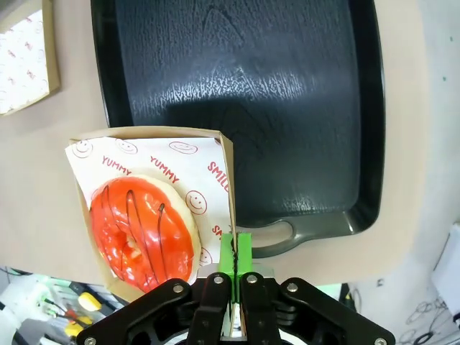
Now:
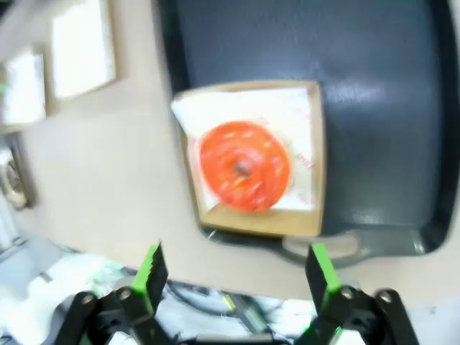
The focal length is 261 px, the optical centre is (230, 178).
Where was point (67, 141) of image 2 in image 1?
[4, 159]
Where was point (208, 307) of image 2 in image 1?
hidden
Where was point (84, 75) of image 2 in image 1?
[17, 89]
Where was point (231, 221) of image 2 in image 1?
hidden
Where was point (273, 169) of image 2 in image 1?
hidden
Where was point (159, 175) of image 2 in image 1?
hidden
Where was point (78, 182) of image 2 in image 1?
[17, 200]
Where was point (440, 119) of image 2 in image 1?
[361, 108]
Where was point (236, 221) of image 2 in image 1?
hidden
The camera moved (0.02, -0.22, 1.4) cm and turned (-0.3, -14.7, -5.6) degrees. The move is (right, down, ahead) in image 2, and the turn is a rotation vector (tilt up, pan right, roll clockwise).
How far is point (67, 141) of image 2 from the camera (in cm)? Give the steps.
Same point in image 1: (4, 159)
Lens distortion: too large to triangulate
Depth ≈ 39.3 cm
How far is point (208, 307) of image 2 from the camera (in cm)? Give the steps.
Same point in image 1: hidden, so can't triangulate
Depth ≈ 63.1 cm
